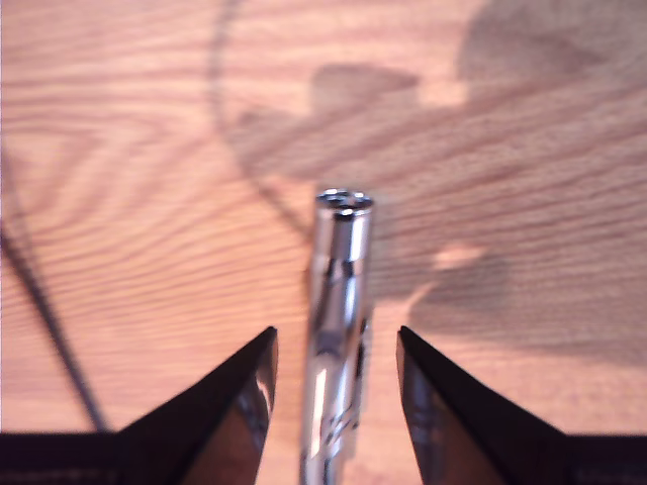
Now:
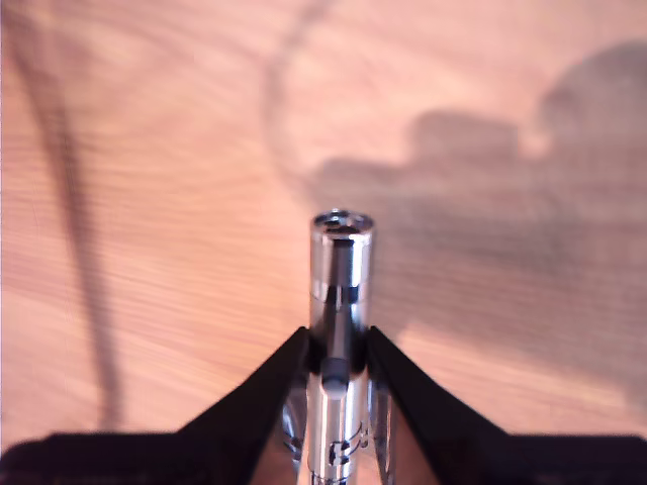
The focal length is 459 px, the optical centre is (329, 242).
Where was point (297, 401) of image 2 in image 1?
on the gripper
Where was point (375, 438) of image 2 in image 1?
on the gripper
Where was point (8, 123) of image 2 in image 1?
out of view
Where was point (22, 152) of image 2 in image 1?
out of view
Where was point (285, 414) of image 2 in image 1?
on the gripper
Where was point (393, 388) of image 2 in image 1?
on the gripper
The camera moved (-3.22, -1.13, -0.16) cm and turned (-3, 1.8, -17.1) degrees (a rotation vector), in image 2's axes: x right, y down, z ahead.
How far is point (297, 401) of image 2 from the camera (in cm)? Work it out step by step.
Same point in image 1: it moves with the camera, so can't triangulate
Depth by eye ~ 10.3 cm
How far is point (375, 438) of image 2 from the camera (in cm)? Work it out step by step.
Same point in image 1: it moves with the camera, so can't triangulate
Depth by eye ~ 11.1 cm
